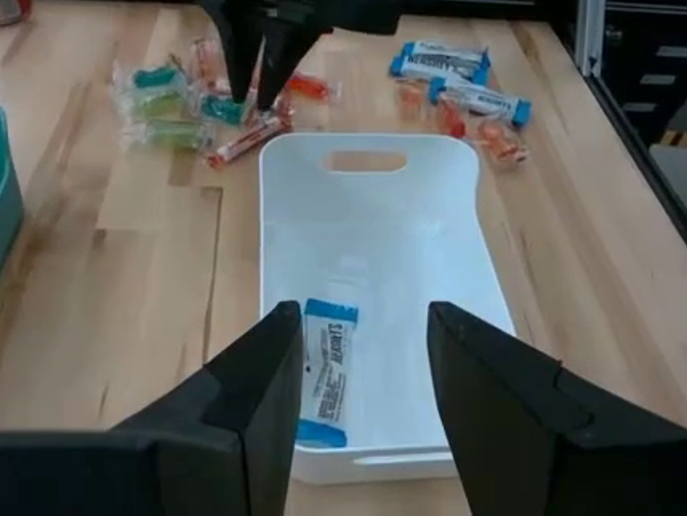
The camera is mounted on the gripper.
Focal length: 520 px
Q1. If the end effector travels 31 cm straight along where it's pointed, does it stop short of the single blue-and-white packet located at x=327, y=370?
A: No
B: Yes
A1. A

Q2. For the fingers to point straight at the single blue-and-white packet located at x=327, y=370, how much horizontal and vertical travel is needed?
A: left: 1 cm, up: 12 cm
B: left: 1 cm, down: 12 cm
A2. B

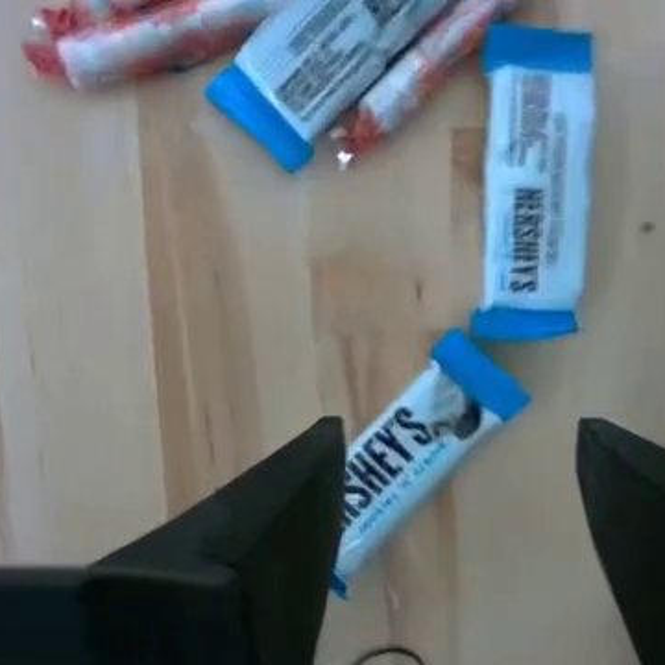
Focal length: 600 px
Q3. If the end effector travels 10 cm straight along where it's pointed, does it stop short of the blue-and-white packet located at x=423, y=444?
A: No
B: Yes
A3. A

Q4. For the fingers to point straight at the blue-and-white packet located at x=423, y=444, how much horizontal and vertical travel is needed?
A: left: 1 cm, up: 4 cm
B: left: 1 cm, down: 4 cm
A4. B

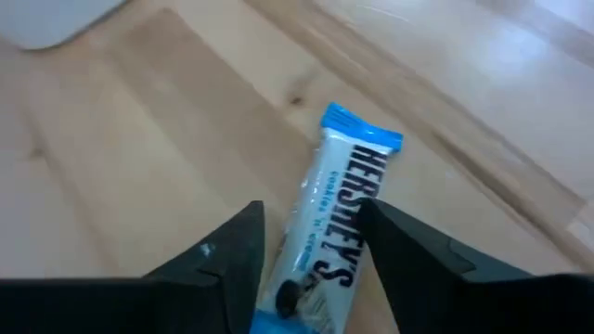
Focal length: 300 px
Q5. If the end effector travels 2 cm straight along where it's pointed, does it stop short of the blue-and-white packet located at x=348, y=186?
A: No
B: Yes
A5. A

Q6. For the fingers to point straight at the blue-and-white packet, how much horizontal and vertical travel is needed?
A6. right: 1 cm, up: 1 cm

